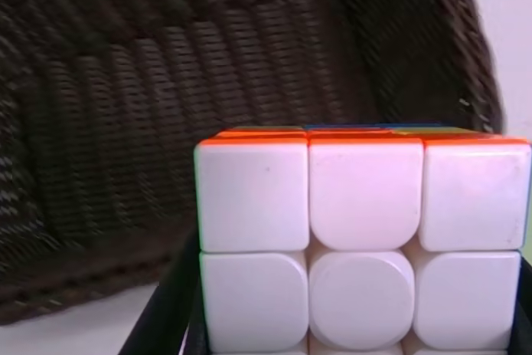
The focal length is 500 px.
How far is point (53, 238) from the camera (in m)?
0.320
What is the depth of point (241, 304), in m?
0.097
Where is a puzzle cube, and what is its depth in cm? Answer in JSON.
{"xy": [360, 300], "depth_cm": 9.7}
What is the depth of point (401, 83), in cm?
29.4
